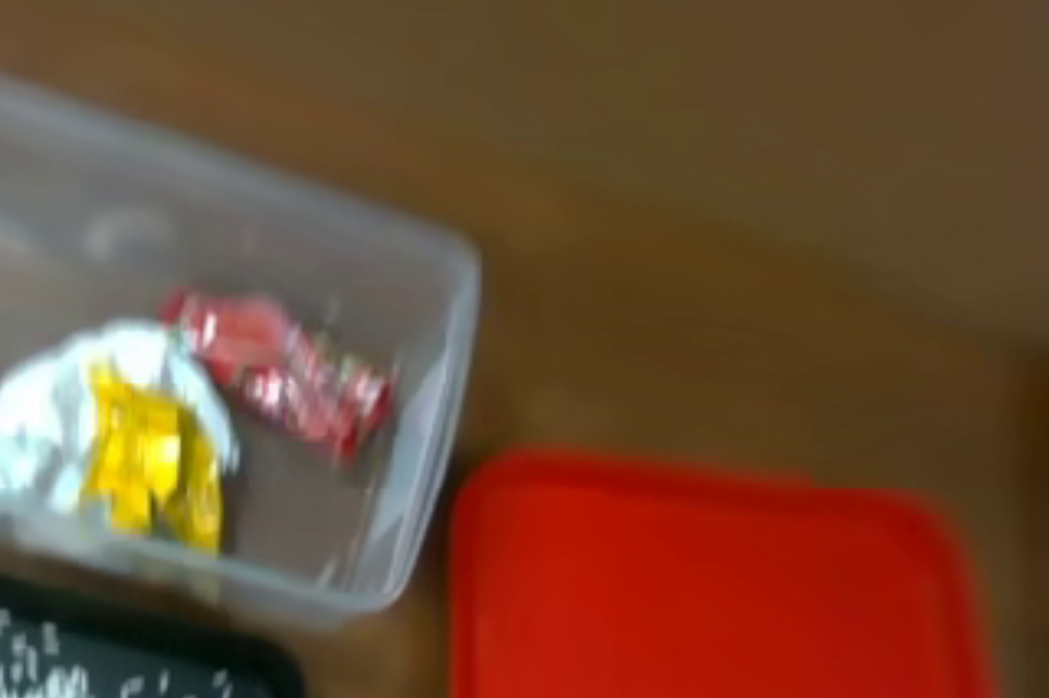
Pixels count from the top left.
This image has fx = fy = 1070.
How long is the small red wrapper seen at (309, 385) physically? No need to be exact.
At full length, the small red wrapper seen at (309, 385) measures close to 12 centimetres.
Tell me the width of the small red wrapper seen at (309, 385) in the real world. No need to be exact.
To fit around the small red wrapper seen at (309, 385), the fingers should spread 5 centimetres.
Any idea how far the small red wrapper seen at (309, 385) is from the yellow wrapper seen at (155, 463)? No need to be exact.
The direct distance between the small red wrapper seen at (309, 385) and the yellow wrapper seen at (155, 463) works out to 9 centimetres.
